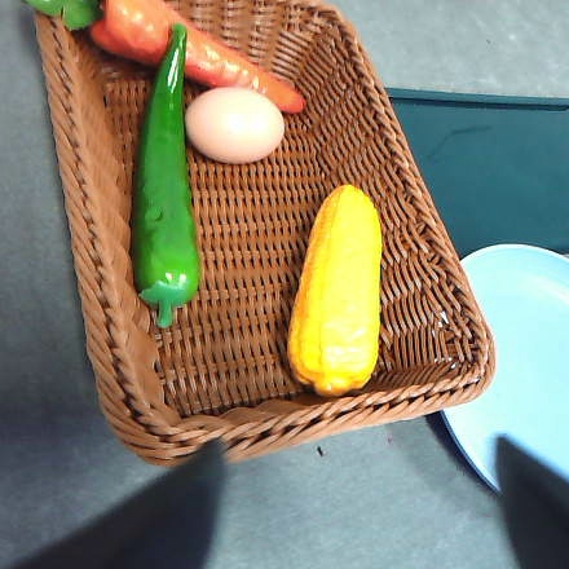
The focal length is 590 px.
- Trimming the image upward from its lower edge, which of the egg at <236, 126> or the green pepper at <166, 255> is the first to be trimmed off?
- the green pepper
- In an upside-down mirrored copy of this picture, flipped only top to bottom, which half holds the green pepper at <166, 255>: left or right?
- left
